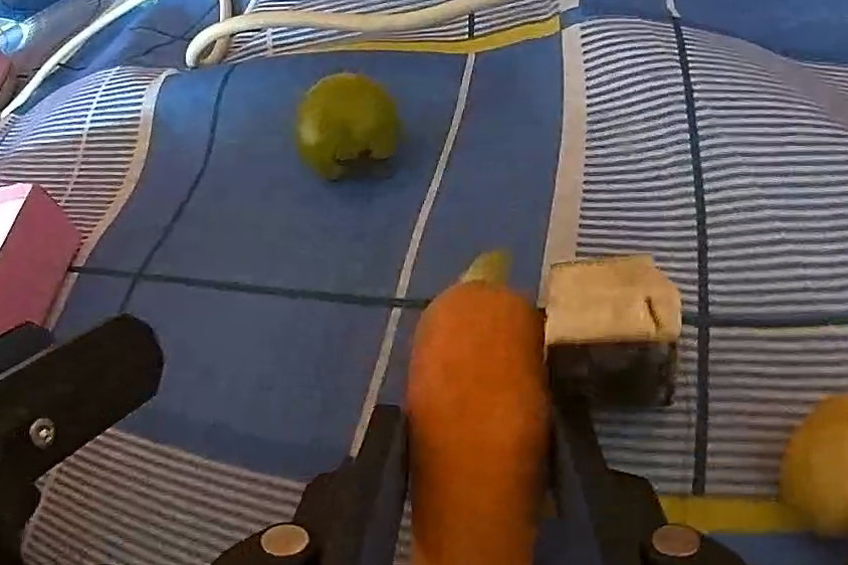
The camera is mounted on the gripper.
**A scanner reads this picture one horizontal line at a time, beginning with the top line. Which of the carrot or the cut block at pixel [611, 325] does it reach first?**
The cut block.

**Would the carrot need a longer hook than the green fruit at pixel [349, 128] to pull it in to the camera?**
No.

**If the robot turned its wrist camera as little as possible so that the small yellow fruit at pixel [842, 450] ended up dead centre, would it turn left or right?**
Right.

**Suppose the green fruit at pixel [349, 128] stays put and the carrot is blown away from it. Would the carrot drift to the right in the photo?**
Yes.

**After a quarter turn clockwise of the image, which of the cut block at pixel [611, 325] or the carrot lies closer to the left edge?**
The carrot.

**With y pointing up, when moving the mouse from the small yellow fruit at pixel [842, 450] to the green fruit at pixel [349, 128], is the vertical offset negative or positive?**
Positive.

